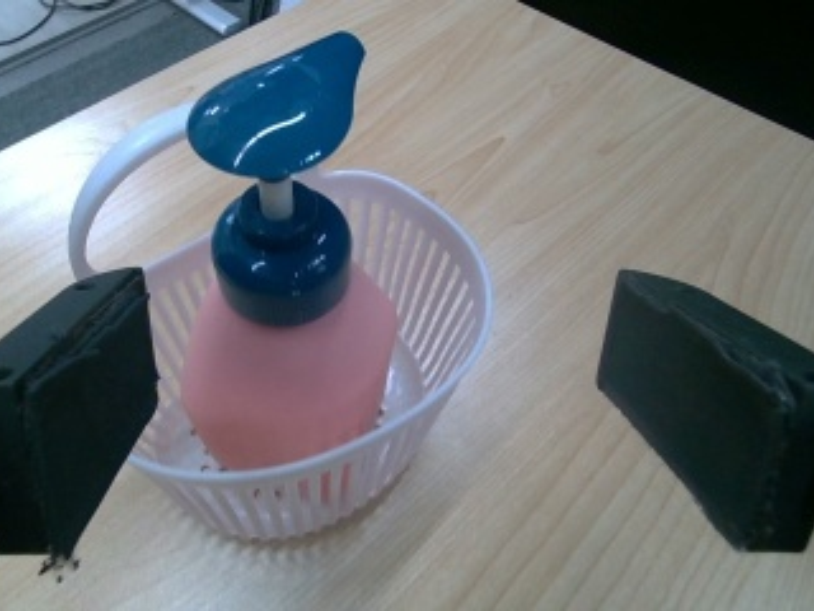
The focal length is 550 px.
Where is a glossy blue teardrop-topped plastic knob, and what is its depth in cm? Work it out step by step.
Location: (270, 120)
Opposite edges: (198, 153), (355, 86)
Span in pixels = √((355 − 198)² + (153 − 86)²) = 171 px
Physical span ≈ 3.7 cm
Distance from the camera = focal length × physical span ÷ span in pixels = 550 × 3.7 ÷ 171 = 11.9 cm
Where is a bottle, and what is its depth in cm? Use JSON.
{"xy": [293, 334], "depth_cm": 14.9}
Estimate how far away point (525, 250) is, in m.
0.311
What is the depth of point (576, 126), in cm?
37.1
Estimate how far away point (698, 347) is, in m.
0.077
